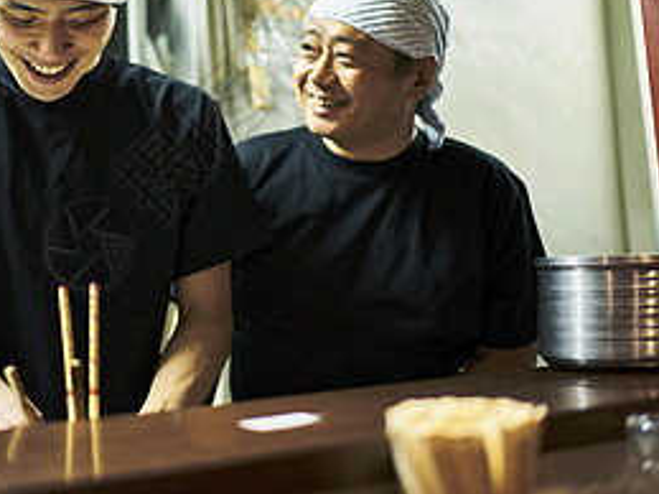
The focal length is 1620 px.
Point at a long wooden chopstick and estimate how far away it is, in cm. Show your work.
Pixel: (67, 352)
Endpoints: (62, 286), (72, 418)
Apparent span = √((72 - 62)² + (418 - 286)²) = 132 px
Physical span ≈ 14.6 cm
Distance = focal length × physical span / apparent span = 1620 × 14.6 / 132 = 179.2 cm
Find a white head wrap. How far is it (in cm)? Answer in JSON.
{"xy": [393, 24], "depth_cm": 229.0}
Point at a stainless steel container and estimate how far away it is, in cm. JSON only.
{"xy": [629, 311], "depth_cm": 187.3}
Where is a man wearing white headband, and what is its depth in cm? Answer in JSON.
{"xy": [39, 179], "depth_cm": 201.2}
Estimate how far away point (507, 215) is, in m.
2.310
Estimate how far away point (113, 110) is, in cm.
206.6
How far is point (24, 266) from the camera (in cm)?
198.8
